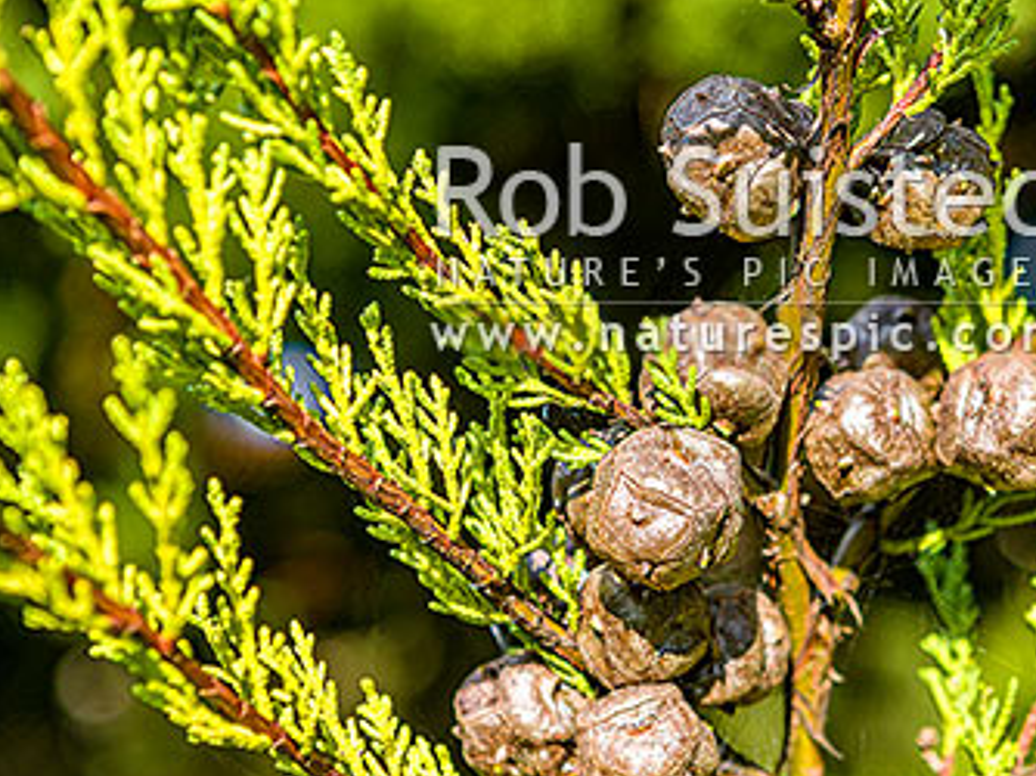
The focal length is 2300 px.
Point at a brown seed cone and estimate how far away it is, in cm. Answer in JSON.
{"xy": [662, 507], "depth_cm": 23.9}
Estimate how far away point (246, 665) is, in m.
0.235
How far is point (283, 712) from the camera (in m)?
0.241
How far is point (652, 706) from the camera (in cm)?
25.2
